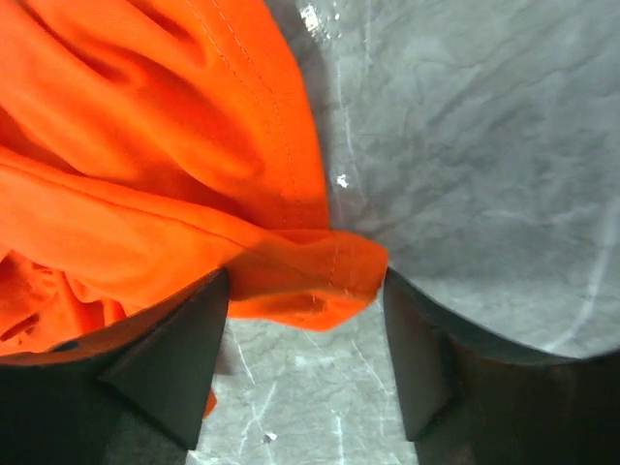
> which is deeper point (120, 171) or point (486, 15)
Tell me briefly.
Looks like point (120, 171).
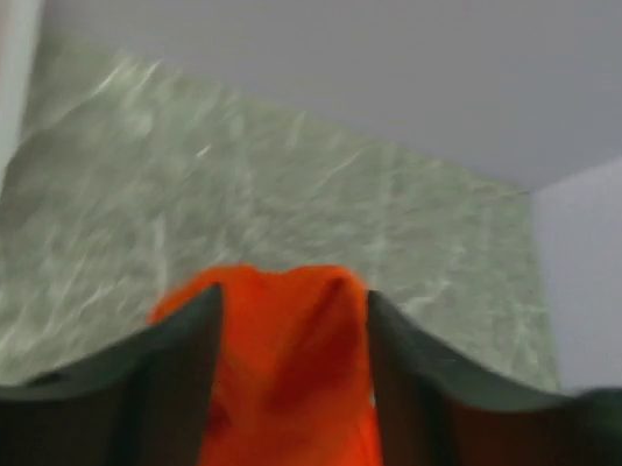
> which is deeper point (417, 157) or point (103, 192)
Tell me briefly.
Looks like point (417, 157).
